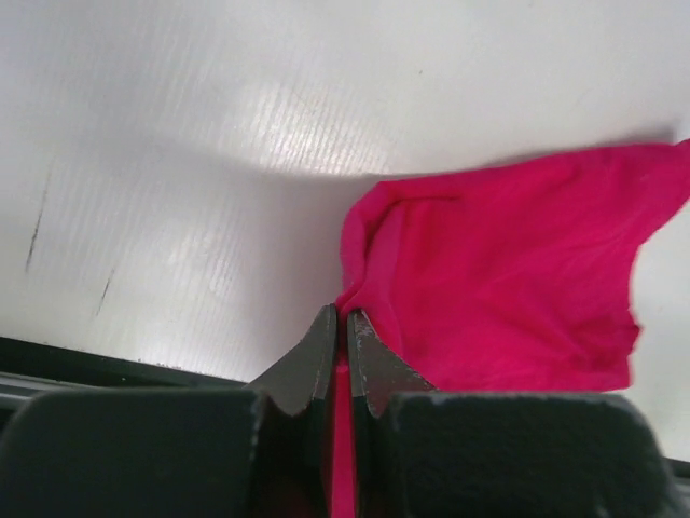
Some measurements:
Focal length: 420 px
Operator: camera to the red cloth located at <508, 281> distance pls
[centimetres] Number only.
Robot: 31.6
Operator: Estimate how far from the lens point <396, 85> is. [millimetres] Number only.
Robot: 251
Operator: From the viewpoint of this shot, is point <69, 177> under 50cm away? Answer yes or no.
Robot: yes
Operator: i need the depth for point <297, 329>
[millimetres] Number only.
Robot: 299
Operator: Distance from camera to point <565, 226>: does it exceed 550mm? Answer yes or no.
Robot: no
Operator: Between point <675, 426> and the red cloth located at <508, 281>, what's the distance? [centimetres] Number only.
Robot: 38.7
